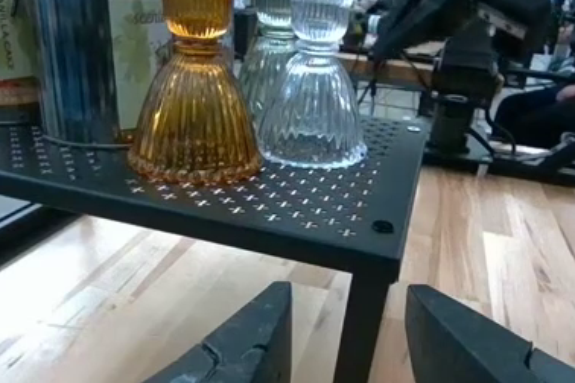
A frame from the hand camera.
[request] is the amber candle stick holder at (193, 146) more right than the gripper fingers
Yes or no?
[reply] No.
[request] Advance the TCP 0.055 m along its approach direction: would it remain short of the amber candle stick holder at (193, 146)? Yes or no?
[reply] Yes.
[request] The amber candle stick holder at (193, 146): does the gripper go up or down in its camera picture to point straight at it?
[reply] That's a move up.
